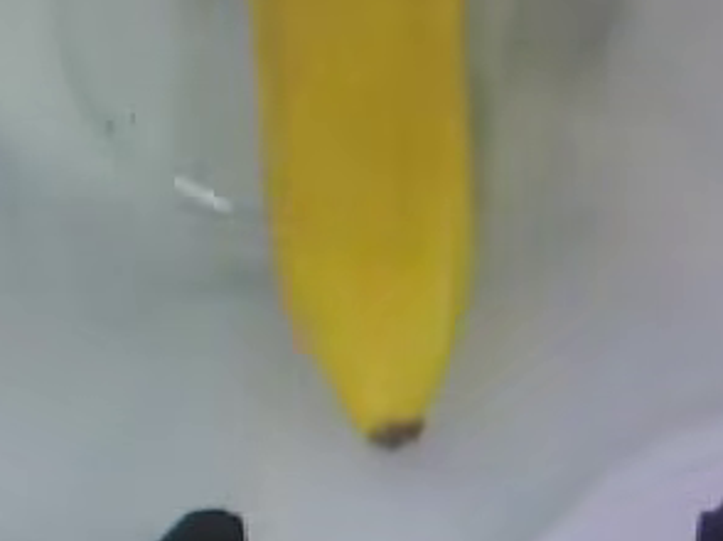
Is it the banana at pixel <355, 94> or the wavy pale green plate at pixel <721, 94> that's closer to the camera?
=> The closer one is the banana.
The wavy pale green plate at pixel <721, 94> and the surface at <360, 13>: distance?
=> My estimate is 3.1 inches.
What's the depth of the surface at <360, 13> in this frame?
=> Approximately 8.1 inches.
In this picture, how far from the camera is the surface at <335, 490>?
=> Approximately 9.3 inches.
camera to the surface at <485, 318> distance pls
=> Roughly 9.3 inches.
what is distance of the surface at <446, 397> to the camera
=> 9.3 inches or so.
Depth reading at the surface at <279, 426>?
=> 9.3 inches or so.
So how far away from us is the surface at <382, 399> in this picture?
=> Estimated at 8.3 inches.
